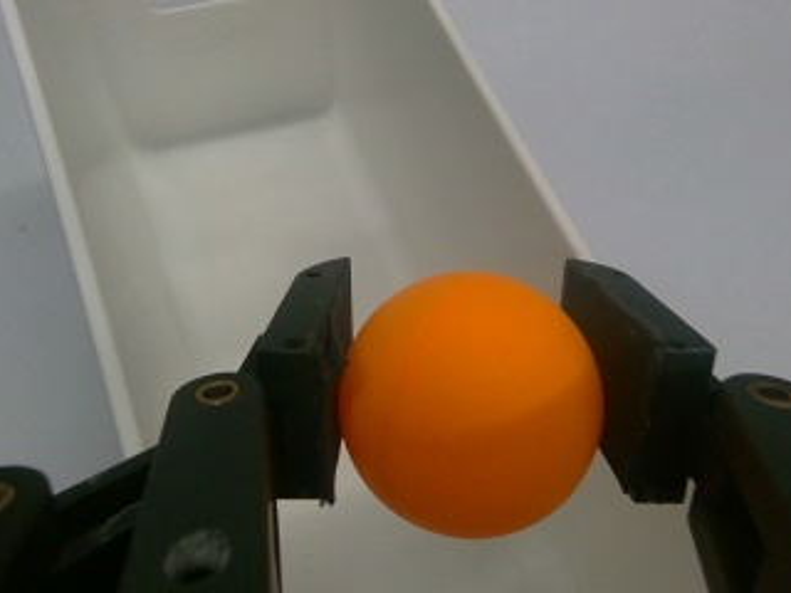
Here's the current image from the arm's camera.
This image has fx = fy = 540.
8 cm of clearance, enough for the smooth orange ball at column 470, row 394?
yes
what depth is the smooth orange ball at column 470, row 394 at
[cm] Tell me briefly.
It's roughly 8.0 cm from the lens.
